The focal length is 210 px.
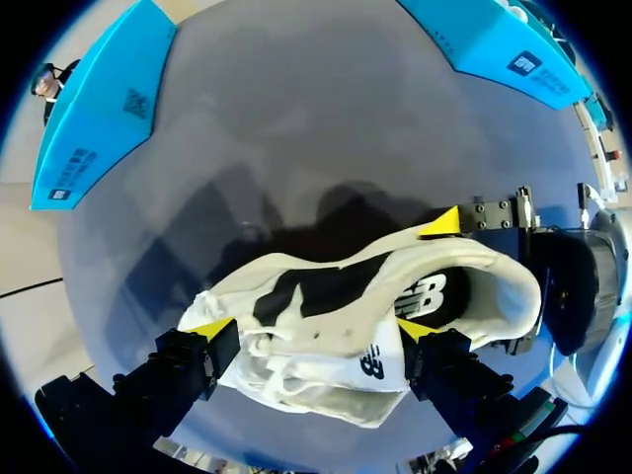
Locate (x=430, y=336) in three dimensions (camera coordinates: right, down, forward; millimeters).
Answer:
(50, 41, 73)

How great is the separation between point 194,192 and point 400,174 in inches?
8.08

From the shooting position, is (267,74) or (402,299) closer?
(402,299)

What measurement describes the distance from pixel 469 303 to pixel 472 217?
6.8 cm

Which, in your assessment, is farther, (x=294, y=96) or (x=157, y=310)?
(x=157, y=310)

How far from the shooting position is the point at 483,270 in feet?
0.30

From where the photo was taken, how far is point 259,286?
14.8cm

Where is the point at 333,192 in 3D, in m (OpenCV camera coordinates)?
(0.017, -0.044, 0.179)

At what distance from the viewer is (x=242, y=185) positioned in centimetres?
18.4

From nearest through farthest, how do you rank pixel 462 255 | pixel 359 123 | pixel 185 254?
pixel 462 255 < pixel 359 123 < pixel 185 254

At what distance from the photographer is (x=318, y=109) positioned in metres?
0.17

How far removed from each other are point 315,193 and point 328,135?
56 millimetres

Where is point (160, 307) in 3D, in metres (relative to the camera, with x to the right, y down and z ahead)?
(-0.198, 0.084, 0.206)

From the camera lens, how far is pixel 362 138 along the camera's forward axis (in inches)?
6.78

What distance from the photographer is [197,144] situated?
18.4 centimetres

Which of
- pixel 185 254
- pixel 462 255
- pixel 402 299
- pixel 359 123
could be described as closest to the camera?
pixel 462 255

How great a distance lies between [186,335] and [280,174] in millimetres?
151

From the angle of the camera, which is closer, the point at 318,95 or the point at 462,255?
the point at 462,255

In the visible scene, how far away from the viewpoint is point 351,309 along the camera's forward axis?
0.10m

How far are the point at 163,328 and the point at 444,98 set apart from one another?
17.71 inches

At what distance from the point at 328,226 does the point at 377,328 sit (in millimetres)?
113

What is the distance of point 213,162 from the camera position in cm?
18.5

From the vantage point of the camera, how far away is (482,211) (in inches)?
4.41
